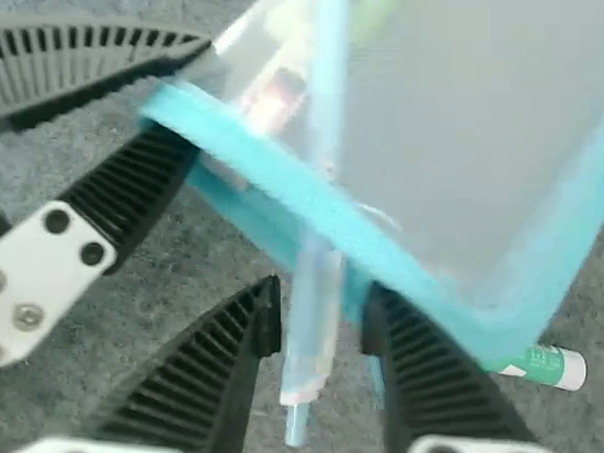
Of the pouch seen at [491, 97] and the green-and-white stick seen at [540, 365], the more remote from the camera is the green-and-white stick.
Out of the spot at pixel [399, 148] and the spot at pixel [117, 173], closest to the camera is the spot at pixel [117, 173].
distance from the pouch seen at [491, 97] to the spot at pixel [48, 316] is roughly 16.6 cm
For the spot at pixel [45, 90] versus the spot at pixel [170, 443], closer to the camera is the spot at pixel [170, 443].
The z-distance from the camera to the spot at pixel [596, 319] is 25.3 cm.
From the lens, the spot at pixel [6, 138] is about 23.8 cm away.
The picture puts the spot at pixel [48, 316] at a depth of 12.8 cm.
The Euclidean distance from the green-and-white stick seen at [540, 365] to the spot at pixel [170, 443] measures 22.3 cm.
